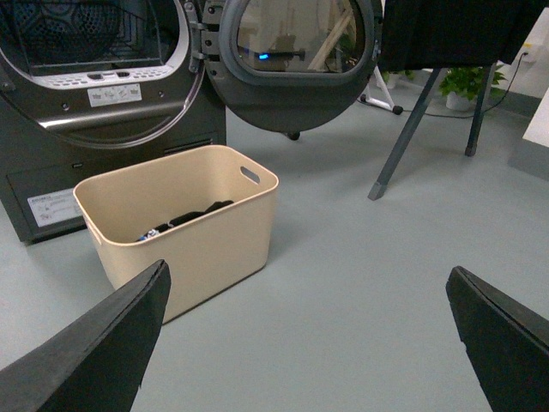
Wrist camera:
How far away from the viewer does the point at (262, 269) sit (cm)? Digits only. 87.6
How far away from the viewer does the point at (110, 116) sit (cm)? Digits only. 84.6
How far away from the viewer does the point at (100, 89) sit (cm)? Digits only. 82.3
